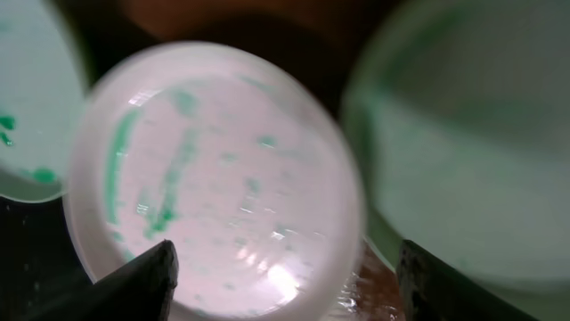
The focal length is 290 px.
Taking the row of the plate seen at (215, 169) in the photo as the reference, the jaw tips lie below it.
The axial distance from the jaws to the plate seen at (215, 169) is 8.3 centimeters.
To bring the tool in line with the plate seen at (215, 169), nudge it left.
